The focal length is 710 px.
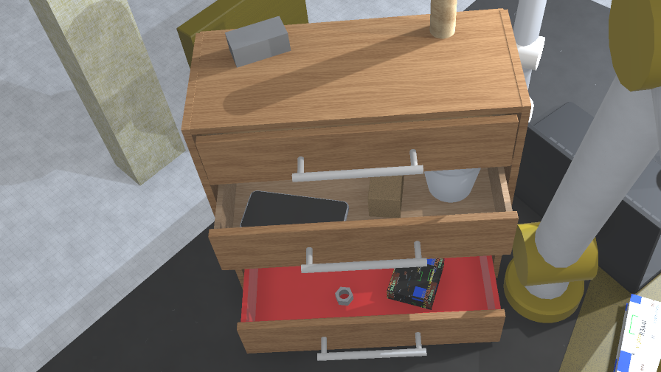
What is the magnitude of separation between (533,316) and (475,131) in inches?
15.28

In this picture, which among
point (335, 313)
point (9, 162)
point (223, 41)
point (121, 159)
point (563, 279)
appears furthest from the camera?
point (9, 162)

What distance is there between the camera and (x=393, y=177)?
0.985 m

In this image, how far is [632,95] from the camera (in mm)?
628

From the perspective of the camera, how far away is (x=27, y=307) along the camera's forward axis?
2272mm

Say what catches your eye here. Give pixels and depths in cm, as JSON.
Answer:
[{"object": "box", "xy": [385, 196], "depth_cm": 96.6}, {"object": "phone", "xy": [291, 209], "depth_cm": 101.1}, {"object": "block", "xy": [258, 41], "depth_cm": 90.5}]

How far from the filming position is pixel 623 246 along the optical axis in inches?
41.33

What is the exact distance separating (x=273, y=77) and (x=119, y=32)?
1.359 meters

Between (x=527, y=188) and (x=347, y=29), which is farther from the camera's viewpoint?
(x=527, y=188)

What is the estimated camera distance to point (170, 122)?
2472 mm

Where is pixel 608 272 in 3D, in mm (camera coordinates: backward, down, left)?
(-1142, 140, -450)

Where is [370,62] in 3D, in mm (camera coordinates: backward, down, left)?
(-907, -159, -52)

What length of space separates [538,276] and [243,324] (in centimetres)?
43.5

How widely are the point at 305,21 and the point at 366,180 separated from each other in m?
1.758

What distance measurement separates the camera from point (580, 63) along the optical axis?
1.439m

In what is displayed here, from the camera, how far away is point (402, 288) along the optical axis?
1.123m

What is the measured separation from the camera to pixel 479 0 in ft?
5.201

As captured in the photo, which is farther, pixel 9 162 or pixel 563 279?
pixel 9 162
